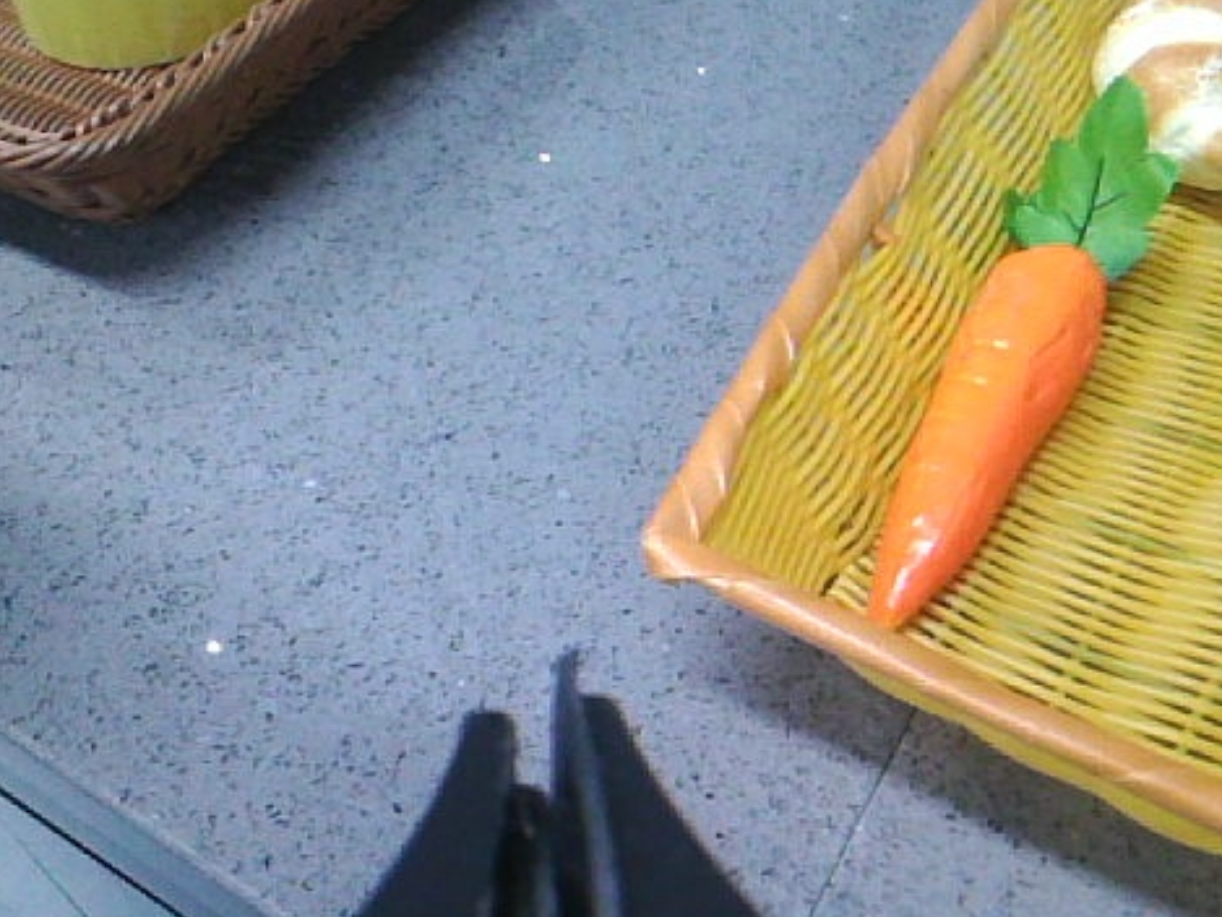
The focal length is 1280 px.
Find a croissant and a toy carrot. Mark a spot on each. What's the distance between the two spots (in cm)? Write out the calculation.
Croissant: pixel (1220, 53), depth ≈ 42.3 cm
Toy carrot: pixel (1030, 334), depth ≈ 37.1 cm
Difference in the image plane ≈ 12.6 cm
Depth difference = 42.3 - 37.1 = 5.2 cm
Total distance = sqrt(difference in the image plane^2 + depth difference^2) = sqrt(12.6^2 + 5.2^2) = 13.6 cm
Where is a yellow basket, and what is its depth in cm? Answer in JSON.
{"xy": [1150, 629], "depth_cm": 34.7}
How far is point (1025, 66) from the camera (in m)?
0.441
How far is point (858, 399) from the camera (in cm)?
36.5
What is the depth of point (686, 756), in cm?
33.8
